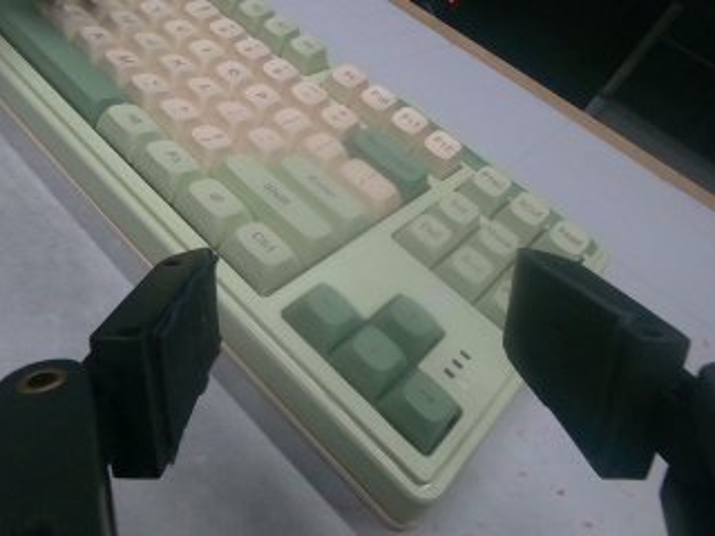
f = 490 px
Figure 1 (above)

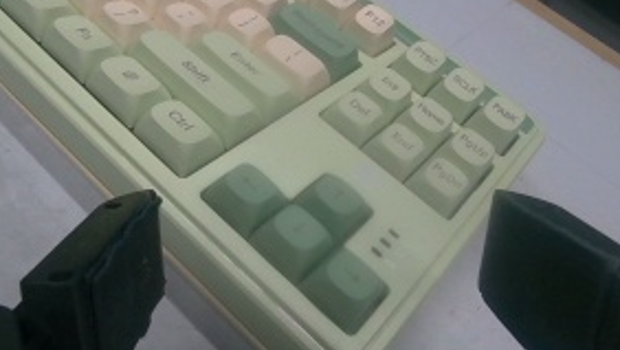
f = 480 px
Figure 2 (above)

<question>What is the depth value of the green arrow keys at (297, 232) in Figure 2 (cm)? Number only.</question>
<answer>13.0</answer>
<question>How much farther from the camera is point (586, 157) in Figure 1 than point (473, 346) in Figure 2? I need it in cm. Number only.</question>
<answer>19.7</answer>
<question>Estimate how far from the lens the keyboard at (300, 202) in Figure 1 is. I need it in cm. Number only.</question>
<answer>16.9</answer>
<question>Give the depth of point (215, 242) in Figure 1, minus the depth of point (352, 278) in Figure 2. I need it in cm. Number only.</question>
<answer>2.7</answer>
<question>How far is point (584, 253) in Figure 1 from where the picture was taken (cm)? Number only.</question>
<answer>20.7</answer>
